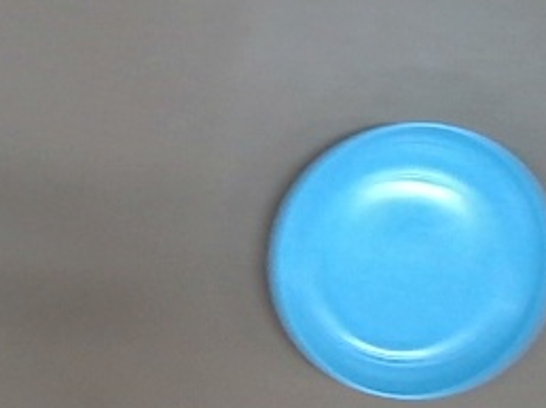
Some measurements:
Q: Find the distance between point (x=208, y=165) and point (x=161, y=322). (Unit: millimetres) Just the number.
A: 121
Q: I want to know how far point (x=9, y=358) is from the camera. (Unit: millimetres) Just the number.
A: 597
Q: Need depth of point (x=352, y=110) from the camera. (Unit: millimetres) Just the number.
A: 589
